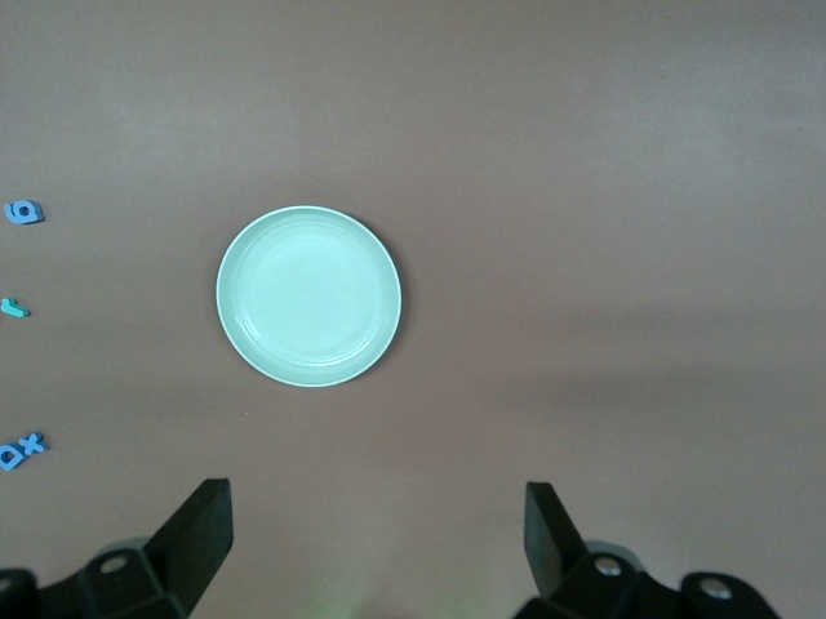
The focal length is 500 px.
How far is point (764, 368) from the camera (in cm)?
57.3
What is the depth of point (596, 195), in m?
0.534
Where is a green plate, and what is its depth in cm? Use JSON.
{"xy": [307, 294], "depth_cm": 55.5}
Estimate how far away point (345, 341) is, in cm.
56.4
